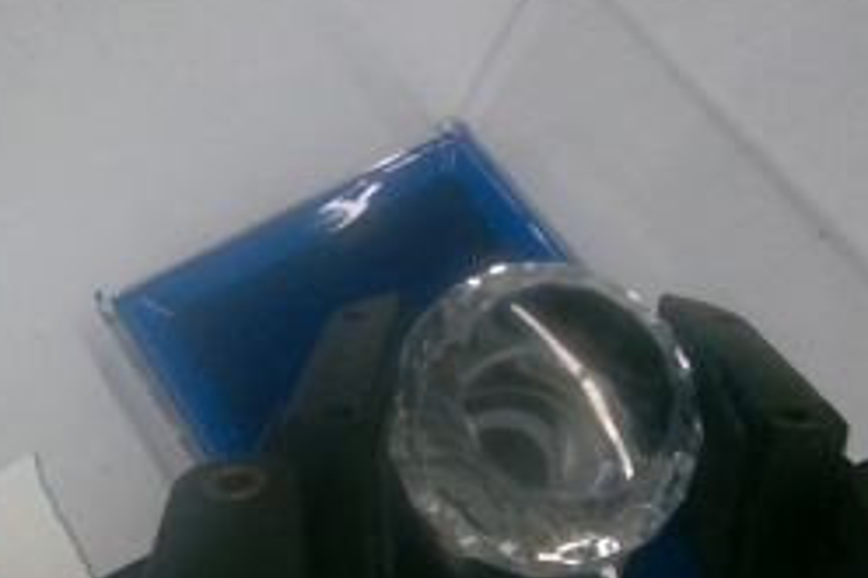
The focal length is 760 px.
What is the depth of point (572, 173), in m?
0.193
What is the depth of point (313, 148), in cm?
18.5
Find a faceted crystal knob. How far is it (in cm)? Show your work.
Location: (565, 506)
Edges: (526, 576), (570, 267)
Span in the image = sqrt((570 - 526)**2 + (576 - 267)**2) = 312 px
Actual span ~ 3.6 cm
Depth = focal length * actual span / span in the image = 760 * 3.6 / 312 = 8.8 cm
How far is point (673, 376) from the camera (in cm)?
8.8
